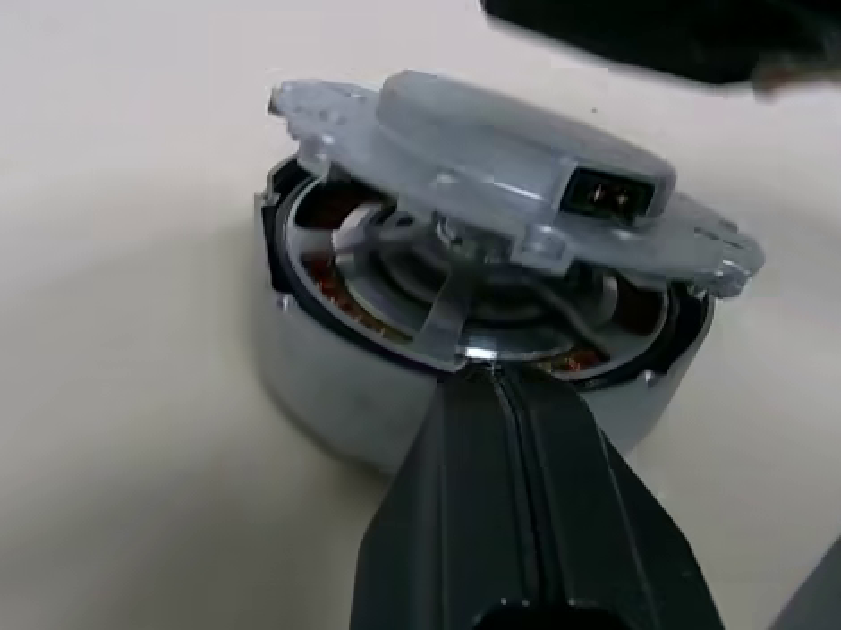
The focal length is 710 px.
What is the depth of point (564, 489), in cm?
6.5
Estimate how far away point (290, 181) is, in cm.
14.9
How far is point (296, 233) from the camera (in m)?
0.135
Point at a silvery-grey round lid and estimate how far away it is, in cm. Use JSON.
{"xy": [466, 154], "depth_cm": 11.5}
